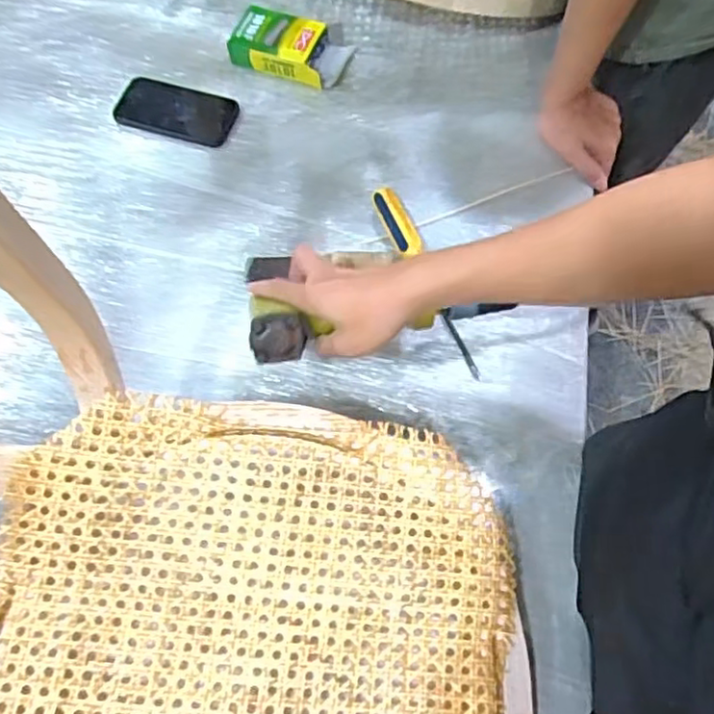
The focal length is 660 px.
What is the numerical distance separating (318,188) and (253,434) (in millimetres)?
341

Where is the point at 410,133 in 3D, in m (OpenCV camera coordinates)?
(0.065, -0.270, 0.791)

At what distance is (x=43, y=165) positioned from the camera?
779 mm

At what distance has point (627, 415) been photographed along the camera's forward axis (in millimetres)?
1434

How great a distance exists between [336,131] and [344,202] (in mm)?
104

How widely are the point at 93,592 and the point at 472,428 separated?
368mm

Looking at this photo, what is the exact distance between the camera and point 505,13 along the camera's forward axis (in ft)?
2.615

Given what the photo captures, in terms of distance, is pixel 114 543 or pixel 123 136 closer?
pixel 114 543

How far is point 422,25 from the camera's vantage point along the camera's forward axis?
859 millimetres

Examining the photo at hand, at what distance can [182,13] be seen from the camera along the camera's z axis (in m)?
0.868

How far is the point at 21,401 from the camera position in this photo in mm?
669

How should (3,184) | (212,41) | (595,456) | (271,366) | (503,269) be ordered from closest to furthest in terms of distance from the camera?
(503,269), (595,456), (271,366), (3,184), (212,41)

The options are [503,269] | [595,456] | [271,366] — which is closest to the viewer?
[503,269]

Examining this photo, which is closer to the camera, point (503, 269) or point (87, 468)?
point (503, 269)

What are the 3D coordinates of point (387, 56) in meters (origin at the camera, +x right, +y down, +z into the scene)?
(0.039, -0.386, 0.842)

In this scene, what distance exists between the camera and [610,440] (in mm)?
614

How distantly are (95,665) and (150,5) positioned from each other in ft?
2.620

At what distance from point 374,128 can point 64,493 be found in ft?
1.759

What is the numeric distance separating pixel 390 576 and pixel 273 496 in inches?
4.66

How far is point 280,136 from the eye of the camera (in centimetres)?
79.6

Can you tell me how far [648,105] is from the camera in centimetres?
81.7

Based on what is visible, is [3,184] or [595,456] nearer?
[595,456]

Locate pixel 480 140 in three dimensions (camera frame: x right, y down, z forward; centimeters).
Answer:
(14.9, -26.1, 78.8)
